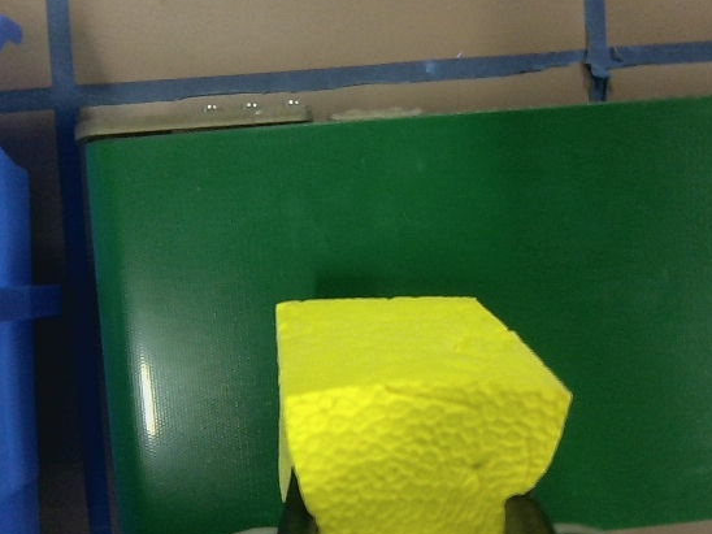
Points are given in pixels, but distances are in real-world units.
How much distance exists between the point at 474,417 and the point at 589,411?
10.0cm

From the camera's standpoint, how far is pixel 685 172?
211 mm

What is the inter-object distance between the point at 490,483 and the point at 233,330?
0.107 metres

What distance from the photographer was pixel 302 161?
0.681 ft

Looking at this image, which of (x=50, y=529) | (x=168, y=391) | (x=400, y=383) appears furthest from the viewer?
(x=50, y=529)

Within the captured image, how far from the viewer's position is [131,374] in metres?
0.206

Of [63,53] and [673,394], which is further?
[63,53]

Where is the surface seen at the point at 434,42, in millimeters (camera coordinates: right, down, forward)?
(36, -103, 278)

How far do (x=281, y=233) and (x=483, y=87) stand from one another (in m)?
0.132

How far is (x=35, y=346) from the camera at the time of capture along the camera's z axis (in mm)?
271

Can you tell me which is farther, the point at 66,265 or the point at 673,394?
the point at 66,265

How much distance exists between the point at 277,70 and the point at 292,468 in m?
0.198

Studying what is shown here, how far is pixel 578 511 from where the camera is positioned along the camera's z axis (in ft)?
0.683

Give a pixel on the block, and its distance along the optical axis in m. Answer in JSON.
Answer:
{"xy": [413, 425], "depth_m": 0.127}

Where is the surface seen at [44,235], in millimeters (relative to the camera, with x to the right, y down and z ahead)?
(-141, -14, 273)

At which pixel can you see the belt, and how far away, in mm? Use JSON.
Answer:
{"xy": [639, 295], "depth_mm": 211}

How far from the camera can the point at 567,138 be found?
0.688 feet

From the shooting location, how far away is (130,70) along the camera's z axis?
275 mm

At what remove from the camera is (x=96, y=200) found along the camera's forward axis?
0.208 meters
